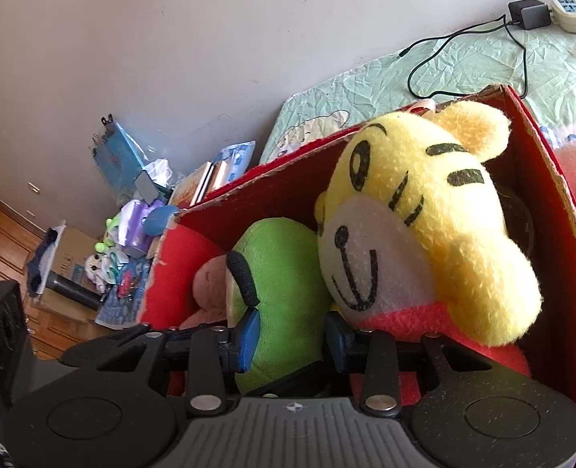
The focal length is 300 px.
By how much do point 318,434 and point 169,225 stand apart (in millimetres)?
256

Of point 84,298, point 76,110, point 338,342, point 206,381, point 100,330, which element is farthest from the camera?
point 100,330

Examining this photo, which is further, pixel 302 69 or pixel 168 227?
pixel 302 69

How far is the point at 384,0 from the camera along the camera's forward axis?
36.1cm

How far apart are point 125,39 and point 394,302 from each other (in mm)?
727

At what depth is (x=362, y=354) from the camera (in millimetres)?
89

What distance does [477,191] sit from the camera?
80 millimetres

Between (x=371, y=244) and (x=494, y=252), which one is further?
(x=371, y=244)

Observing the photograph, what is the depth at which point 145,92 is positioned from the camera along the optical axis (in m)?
0.624

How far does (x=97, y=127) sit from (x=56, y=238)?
19.64 inches

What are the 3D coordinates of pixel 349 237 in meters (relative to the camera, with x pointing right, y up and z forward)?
(0.023, -0.001, 0.113)

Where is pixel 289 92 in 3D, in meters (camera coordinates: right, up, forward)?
(0.001, 0.296, 0.576)

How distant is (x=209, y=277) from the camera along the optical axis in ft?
0.766

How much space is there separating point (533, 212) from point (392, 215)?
11.1cm

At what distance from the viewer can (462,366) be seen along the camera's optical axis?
0.069 meters

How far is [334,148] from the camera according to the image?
0.580ft

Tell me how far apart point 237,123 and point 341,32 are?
1.096ft

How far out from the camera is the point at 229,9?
1.401 feet

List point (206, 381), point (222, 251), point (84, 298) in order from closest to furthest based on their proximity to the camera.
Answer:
point (206, 381) < point (222, 251) < point (84, 298)

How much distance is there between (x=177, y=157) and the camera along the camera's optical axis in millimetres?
819

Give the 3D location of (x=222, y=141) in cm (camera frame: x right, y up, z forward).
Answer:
(-16.9, 24.0, 73.8)

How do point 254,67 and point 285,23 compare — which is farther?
point 254,67

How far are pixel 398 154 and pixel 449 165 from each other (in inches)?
0.72
